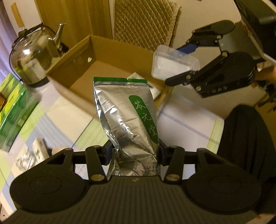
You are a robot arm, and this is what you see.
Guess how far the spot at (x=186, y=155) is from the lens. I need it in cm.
~9.0 centimeters
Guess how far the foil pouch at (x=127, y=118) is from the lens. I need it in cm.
~12.5 centimeters
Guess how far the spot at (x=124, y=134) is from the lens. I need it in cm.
~12.1 centimeters
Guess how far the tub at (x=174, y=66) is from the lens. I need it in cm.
~18.6 centimeters
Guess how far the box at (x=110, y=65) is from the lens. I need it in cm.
~47.6 centimeters
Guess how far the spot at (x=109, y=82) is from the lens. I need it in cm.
~14.6 centimeters
